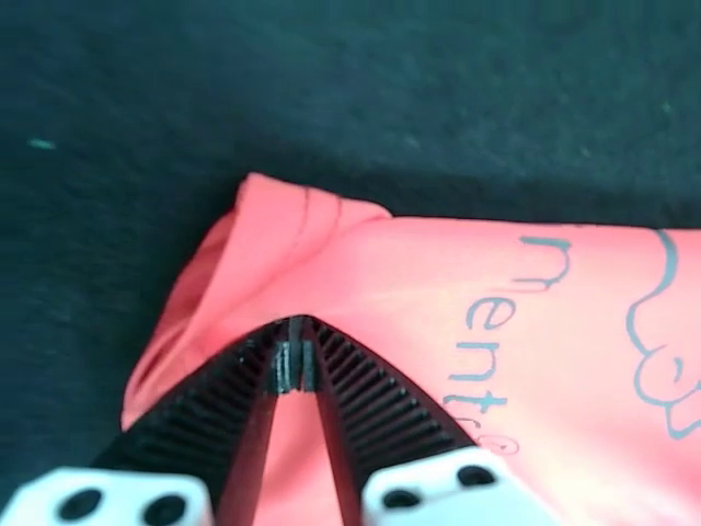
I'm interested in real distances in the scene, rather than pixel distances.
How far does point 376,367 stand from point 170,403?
0.04 metres

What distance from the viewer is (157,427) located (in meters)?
0.09

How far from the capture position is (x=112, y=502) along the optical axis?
0.07m

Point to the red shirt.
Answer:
[438,328]

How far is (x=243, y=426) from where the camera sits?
0.298ft

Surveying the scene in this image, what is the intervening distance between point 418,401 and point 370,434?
1.2 centimetres

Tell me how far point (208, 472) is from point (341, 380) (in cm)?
3.1

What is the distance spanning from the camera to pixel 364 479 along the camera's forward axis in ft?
0.26

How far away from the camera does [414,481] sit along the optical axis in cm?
7.7

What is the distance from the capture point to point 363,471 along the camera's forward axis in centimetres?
8.2

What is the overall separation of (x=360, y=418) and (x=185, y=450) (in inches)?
1.22

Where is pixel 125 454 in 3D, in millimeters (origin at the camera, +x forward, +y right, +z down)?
(82, -35, 32)

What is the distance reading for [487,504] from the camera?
0.07 metres

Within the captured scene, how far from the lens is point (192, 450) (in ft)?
0.28

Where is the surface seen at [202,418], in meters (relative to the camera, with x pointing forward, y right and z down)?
(0.090, -0.025, 0.029)
